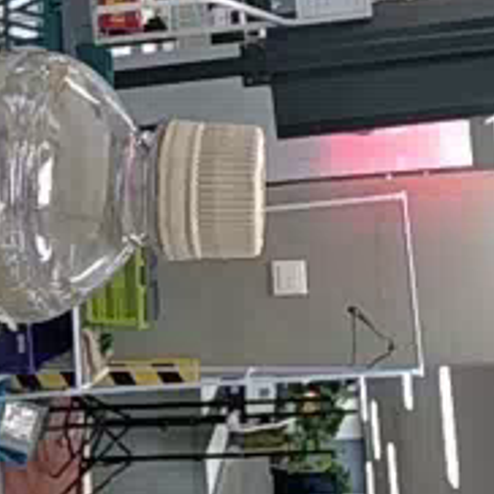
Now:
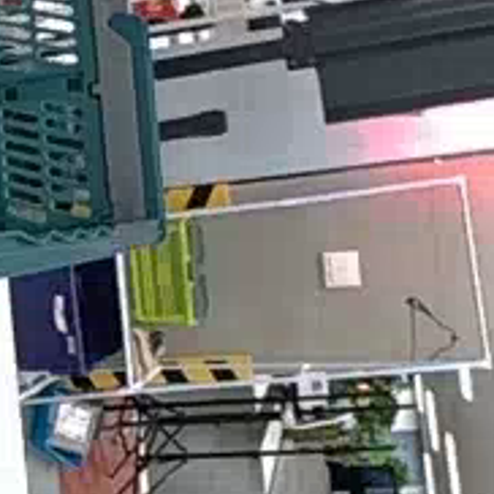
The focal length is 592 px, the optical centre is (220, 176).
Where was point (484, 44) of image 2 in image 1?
[426, 73]
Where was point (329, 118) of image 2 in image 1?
[281, 133]
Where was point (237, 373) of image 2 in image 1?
[183, 376]
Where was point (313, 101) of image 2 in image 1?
[266, 117]
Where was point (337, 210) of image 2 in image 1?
[287, 221]
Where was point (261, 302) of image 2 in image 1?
[211, 307]
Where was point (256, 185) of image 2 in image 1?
hidden
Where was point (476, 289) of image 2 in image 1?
[414, 300]
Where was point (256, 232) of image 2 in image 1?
hidden
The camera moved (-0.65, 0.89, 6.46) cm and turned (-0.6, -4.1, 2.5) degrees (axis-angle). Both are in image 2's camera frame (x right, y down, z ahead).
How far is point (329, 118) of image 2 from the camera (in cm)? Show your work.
Same point in image 1: (281, 133)
Lens distortion: small
With the camera's turn undone = (281, 133) rotated by (0.6, 4.1, -2.5) degrees = (322, 123)
Shift in x = 322 - 329 = -7 px, too small to triangulate
Depth by eye ≈ 151.2 cm
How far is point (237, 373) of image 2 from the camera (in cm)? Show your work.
Same point in image 1: (183, 376)
Lens distortion: small
With the camera's turn undone = (183, 376) rotated by (0.6, 4.1, -2.5) degrees = (234, 369)
Shift in y = 369 - 373 = -4 px, too small to triangulate
Depth by eye ≈ 213.7 cm
